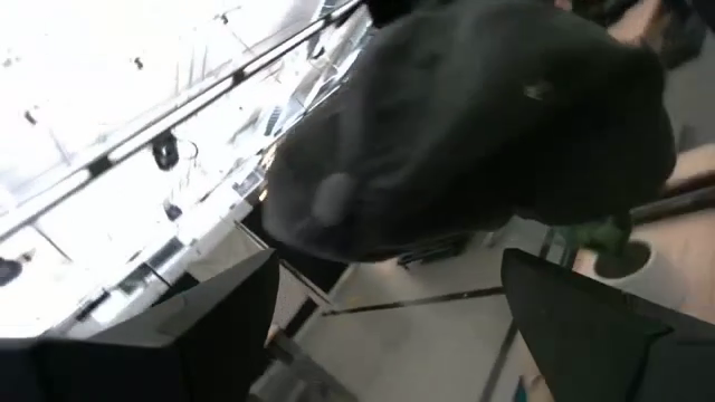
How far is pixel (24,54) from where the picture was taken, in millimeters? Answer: That's 2307 millimeters.
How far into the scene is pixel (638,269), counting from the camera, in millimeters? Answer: Around 523 millimeters.
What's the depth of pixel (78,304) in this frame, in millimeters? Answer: Depth: 3581 millimeters.
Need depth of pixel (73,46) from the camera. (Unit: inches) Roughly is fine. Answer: It's roughly 99 inches from the lens.
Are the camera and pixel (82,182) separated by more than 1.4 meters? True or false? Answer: true
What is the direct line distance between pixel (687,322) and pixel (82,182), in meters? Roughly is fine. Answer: Around 2.92 meters.
